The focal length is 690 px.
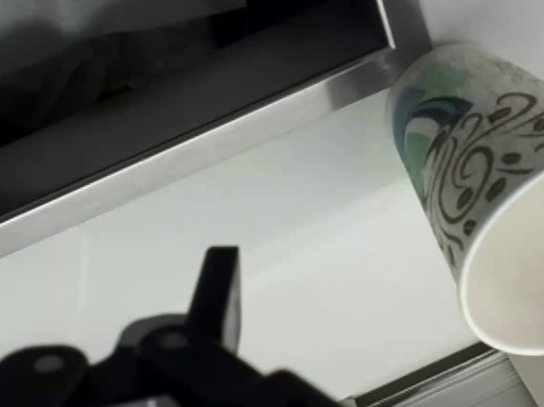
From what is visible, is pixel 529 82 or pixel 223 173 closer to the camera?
pixel 529 82

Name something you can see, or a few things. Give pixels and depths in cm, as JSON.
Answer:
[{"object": "cup", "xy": [503, 147], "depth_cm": 23.2}]

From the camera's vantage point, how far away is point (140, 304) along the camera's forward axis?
355 mm

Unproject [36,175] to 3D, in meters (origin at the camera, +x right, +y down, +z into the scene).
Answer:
(-0.112, -0.014, 0.336)

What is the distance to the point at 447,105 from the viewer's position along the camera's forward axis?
269mm

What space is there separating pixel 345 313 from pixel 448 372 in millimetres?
83

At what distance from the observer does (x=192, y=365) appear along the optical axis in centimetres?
10.9

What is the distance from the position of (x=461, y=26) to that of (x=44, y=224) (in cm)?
20.8

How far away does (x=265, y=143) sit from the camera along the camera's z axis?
0.317 meters

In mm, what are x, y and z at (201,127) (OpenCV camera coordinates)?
(-31, -34, 310)

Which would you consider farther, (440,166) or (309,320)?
(309,320)

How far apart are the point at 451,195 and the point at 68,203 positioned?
0.172 metres

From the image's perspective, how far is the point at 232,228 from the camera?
13.38 inches

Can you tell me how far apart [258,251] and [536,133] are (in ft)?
0.527

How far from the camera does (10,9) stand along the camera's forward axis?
1.336ft

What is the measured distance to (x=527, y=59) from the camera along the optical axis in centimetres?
32.0

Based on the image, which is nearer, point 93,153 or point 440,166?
point 440,166

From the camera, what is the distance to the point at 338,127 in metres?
0.319
